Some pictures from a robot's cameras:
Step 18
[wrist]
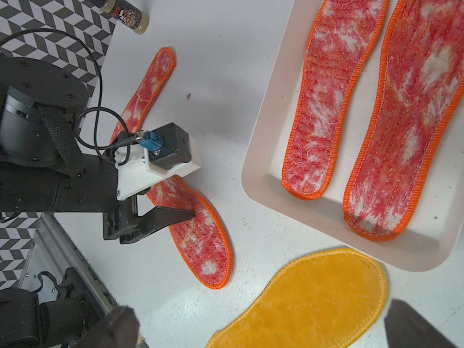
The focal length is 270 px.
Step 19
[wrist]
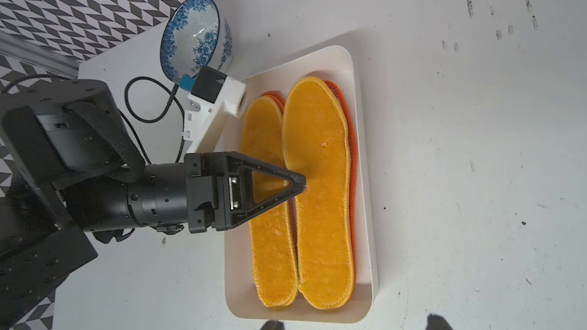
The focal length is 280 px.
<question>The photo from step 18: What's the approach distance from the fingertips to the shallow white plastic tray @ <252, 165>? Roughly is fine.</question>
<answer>8 in.</answer>
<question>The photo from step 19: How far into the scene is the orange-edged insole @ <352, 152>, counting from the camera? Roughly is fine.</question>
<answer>12 in.</answer>
